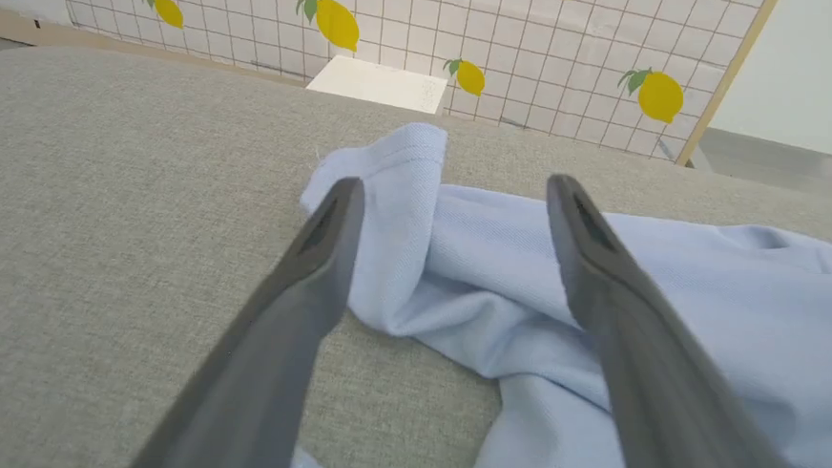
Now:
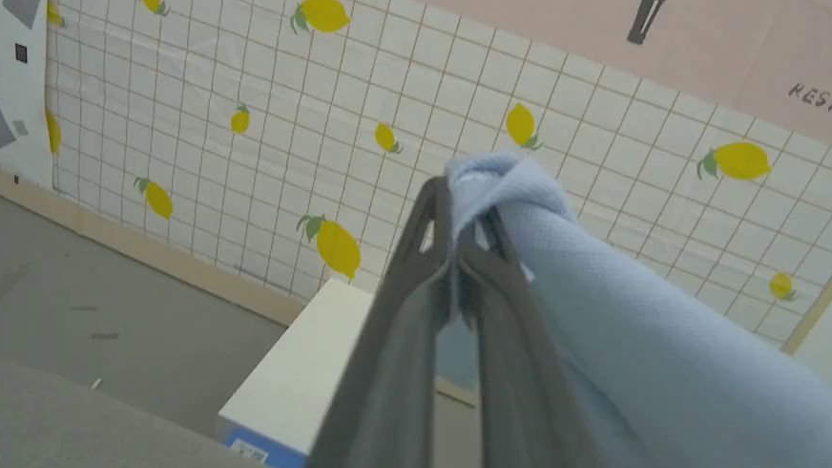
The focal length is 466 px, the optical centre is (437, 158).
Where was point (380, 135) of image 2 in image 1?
out of view
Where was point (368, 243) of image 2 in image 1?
[362, 12]
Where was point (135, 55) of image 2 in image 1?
out of view
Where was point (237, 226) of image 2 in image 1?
[243, 22]
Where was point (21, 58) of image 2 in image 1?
out of view
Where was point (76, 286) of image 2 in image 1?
hidden
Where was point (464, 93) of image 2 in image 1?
out of view
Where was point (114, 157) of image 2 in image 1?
out of view
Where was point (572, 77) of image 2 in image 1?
out of view
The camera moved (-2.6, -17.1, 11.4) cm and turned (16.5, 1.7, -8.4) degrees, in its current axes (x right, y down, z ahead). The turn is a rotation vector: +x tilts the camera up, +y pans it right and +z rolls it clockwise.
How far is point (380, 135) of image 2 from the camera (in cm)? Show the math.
Match in image 1: out of view, so can't triangulate
Estimated depth: about 69.1 cm
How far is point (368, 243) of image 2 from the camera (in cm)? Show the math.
Match in image 1: (362, 12)
Lens distortion: small
Corrected for the turn = (362, 12) rotated by (-16.5, -1.7, 8.4) degrees = (363, 140)
Disparity in y = 140 - 243 = -103 px
Pixels from centre = 140 - 158 = -18 px
Depth = (focal length * move down - pixels from centre * move ahead) / disparity = (466 * (-17.1) - (-18) * 11.4) / (-103) = (-7968.6 - (-205.2)) / (-103) = -7763.4 / (-103) = 75.4 cm
